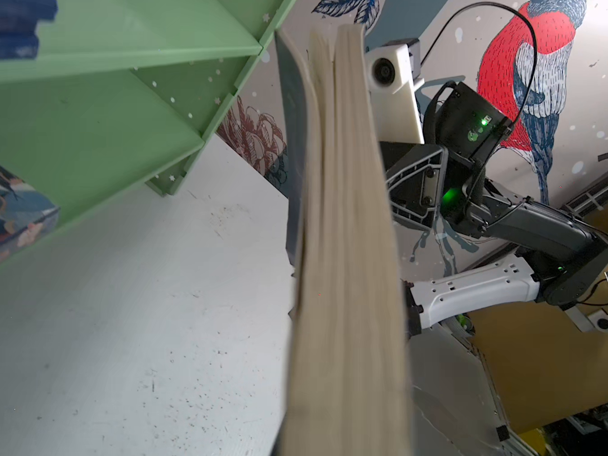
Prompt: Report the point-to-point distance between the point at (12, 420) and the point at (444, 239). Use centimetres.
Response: About 81.4 cm

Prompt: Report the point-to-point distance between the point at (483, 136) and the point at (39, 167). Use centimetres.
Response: About 40.7 cm

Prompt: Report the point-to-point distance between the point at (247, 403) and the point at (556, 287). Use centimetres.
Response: About 46.4 cm

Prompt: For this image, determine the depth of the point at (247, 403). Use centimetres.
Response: About 39.1 cm

